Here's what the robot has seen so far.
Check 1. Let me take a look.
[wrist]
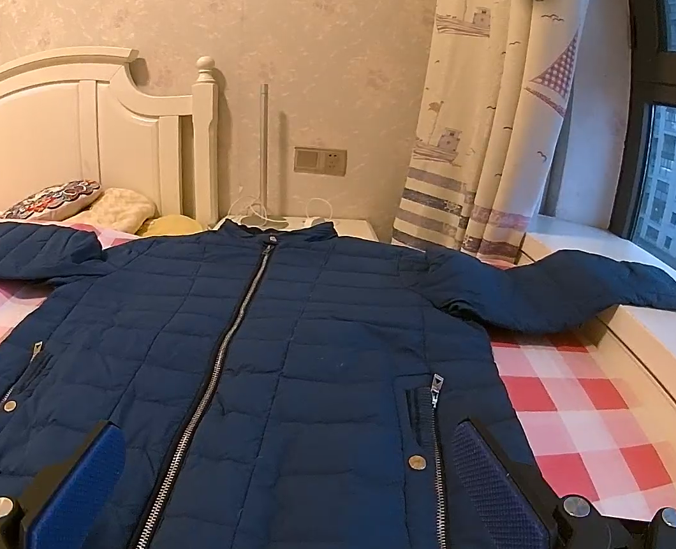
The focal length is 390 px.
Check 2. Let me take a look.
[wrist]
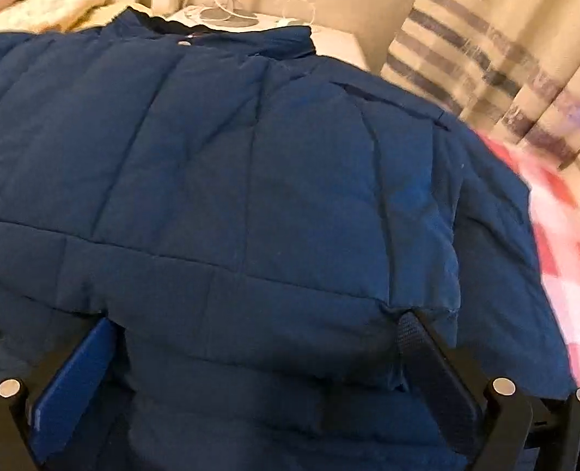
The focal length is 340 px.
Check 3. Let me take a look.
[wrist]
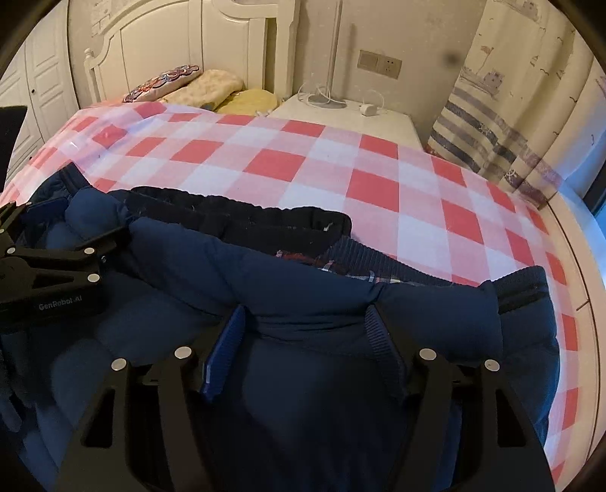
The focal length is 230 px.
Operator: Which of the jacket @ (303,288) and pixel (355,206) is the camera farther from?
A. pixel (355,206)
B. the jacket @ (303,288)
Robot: A
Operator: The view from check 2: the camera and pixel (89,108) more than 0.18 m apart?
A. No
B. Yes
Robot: A
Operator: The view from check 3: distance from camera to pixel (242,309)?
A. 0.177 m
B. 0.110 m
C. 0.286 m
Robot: B
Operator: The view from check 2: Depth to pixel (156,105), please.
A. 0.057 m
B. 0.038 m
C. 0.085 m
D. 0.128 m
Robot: D
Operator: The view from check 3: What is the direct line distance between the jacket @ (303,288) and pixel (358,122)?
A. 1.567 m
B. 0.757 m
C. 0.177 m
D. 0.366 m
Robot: B
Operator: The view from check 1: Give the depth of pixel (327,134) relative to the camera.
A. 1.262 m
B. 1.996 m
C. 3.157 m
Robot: A
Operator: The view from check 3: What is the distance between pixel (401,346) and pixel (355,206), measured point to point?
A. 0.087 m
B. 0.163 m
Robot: B
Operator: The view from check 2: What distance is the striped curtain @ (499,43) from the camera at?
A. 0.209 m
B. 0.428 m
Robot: B
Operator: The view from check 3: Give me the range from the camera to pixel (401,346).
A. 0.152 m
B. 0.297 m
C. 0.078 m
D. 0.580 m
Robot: C
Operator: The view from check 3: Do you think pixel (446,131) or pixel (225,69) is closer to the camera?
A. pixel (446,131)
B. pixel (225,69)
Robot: A
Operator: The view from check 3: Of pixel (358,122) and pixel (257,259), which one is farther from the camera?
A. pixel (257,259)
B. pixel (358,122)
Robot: B
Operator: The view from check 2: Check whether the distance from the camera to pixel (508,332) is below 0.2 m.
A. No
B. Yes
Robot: B
